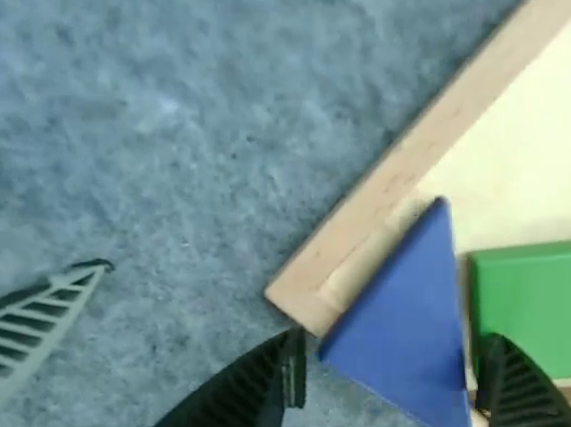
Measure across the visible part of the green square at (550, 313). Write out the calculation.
Physical size: about 3.4 cm
Opposite edges: (547, 243), (554, 376)
Size in pixels = sqrt((554 - 547)^2 + (376 - 243)^2) = 133 px
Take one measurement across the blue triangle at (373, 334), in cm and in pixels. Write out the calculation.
Physical size: about 3.3 cm
Opposite edges: (324, 339), (461, 327)
Size in pixels = sqrt((461 - 324)^2 + (339 - 327)^2) = 138 px
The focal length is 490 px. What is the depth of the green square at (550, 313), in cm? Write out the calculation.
Distance from the camera = focal length * physical size / size in pixels = 490 * 3.4 / 133 = 12.5 cm
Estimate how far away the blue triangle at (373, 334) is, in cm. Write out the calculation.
Distance from the camera = focal length * physical size / size in pixels = 490 * 3.3 / 138 = 11.7 cm
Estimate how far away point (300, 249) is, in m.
0.119
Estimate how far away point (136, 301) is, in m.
0.131
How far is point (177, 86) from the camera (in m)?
0.113
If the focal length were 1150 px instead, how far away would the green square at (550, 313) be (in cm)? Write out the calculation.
Distance from the camera = focal length * physical size / size in pixels = 1150 * 3.4 / 133 = 29.4 cm
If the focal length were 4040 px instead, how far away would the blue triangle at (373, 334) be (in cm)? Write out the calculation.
Distance from the camera = focal length * physical size / size in pixels = 4040 * 3.3 / 138 = 96.6 cm
